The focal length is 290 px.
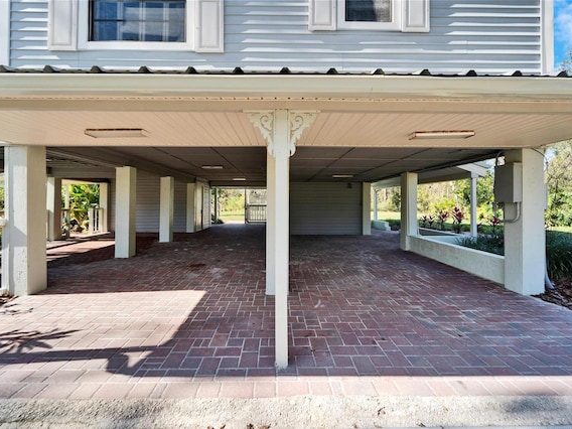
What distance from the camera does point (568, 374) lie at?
96.4 inches

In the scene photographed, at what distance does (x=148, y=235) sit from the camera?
39.4ft

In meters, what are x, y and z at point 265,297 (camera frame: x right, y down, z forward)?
(-0.32, 1.27, 4.37)

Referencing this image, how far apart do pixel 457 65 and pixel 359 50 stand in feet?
5.38

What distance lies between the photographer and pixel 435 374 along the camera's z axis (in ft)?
8.00

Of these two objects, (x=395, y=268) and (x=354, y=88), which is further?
(x=395, y=268)

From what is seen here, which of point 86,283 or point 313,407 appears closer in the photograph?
point 313,407

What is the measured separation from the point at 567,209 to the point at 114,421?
18.0 m

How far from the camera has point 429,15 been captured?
4.64m

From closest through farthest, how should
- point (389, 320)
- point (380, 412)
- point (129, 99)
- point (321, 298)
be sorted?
point (380, 412), point (129, 99), point (389, 320), point (321, 298)

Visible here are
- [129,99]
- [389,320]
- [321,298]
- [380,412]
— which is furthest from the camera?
[321,298]

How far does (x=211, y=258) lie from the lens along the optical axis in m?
7.45

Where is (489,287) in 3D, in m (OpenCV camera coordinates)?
(3.48, 1.25, 4.90)

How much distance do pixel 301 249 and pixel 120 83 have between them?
7247 millimetres

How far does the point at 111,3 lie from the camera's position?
183 inches

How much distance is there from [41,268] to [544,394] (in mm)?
6493

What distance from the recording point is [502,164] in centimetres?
497

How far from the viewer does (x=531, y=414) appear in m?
2.02

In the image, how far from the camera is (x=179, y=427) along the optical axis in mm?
1906

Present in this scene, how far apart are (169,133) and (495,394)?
167 inches

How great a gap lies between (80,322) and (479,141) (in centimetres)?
585

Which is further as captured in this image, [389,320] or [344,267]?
[344,267]

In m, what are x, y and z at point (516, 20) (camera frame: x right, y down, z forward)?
(3.80, -3.20, 4.75)
